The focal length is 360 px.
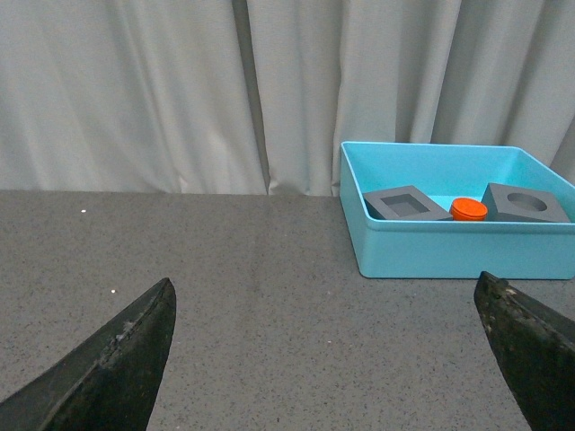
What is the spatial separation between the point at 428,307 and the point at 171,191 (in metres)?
0.474

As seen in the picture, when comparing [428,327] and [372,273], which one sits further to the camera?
[372,273]

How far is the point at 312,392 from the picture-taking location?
348 mm

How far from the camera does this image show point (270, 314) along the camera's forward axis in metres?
0.429

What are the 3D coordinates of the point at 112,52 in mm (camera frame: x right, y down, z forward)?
(-254, -246, 519)

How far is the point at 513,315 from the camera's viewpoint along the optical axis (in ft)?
0.275

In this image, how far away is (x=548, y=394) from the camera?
76 mm

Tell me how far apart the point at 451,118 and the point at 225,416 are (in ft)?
1.883

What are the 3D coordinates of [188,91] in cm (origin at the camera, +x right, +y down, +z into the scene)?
(-15.6, -20.5, 56.3)

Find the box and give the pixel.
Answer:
(449, 252)

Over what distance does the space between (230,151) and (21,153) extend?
360mm

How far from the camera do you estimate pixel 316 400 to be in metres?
0.343

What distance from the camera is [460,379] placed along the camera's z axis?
0.364 meters

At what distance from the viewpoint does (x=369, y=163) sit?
63.1 centimetres

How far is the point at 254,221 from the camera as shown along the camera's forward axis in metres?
0.594

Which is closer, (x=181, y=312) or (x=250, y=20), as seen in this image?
(x=181, y=312)

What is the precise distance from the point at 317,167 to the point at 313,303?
28.3 cm

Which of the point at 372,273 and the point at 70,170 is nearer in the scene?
the point at 372,273
